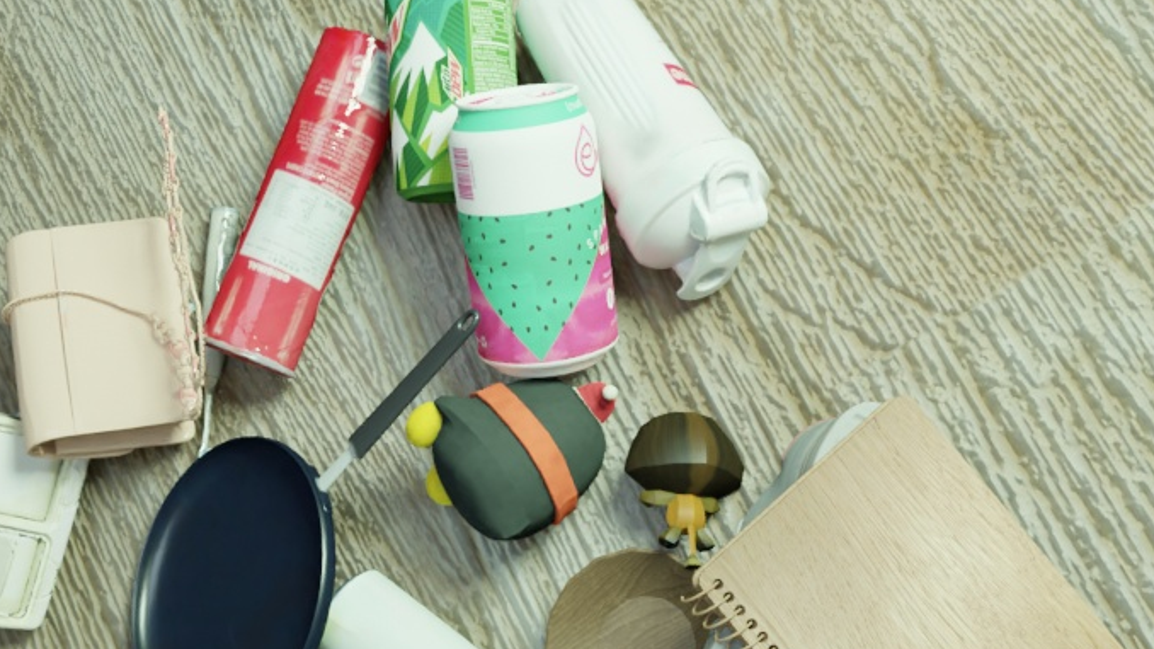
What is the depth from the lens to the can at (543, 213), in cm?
94.9
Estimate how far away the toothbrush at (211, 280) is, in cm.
108.7
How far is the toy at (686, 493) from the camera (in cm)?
94.2
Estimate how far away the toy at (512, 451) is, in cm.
96.5
